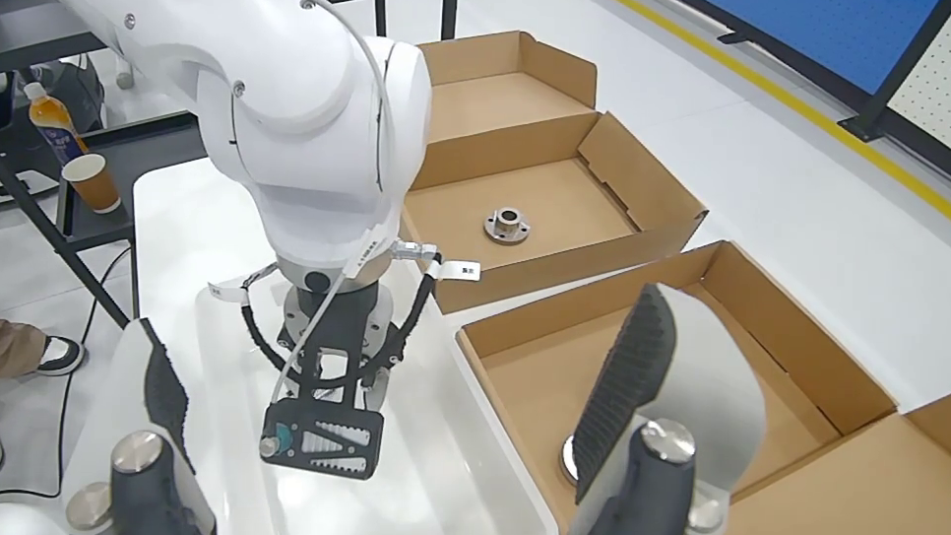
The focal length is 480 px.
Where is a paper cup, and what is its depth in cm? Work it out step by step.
Position in the image: (88, 174)
Edges: (79, 157), (101, 213)
Apparent span = √((101 − 79)² + (213 − 157)²) = 60 px
Actual span ≈ 10.9 cm
Depth = focal length × actual span ÷ apparent span = 480 × 10.9 ÷ 60 = 87.2 cm
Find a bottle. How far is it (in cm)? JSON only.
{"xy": [48, 113], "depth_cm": 93.5}
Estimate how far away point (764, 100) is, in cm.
181.4
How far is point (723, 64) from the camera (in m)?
1.989
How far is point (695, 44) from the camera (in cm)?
209.0
